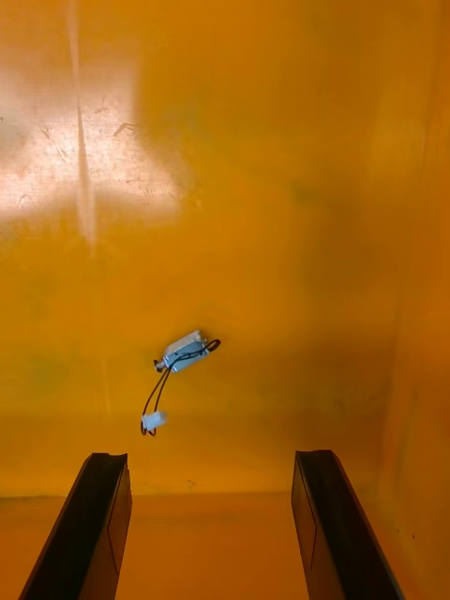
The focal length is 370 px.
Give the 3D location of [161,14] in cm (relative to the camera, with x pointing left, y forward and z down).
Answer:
(2.2, 14.6, -11.1)

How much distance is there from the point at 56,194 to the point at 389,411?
0.200 meters

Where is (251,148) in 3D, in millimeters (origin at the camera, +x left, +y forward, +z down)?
(-16, 161, -62)

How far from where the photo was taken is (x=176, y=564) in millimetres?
177

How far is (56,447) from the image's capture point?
0.664 feet

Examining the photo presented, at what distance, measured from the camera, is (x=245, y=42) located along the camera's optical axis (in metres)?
0.150

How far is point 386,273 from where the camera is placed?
0.177 metres

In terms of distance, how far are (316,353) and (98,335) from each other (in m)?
0.110

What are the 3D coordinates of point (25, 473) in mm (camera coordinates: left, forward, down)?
(108, 207, 104)

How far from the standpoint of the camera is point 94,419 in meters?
0.198

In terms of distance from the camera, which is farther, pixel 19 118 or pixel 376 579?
pixel 19 118

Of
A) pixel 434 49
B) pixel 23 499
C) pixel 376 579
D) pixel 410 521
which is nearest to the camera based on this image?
pixel 376 579

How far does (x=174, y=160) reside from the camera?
0.162 metres

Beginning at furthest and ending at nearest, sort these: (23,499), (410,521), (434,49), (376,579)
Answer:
1. (23,499)
2. (410,521)
3. (434,49)
4. (376,579)

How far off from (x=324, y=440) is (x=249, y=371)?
6.0 centimetres

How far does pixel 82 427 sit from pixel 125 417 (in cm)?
2.5

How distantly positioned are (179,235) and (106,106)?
0.063m

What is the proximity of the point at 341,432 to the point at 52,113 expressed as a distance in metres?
0.212

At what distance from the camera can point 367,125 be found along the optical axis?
0.159 meters

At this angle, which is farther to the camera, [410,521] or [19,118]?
[410,521]

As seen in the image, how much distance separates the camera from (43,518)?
0.664 ft

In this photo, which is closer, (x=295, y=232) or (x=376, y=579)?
(x=376, y=579)

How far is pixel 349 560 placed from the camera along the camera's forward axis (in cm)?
6.9
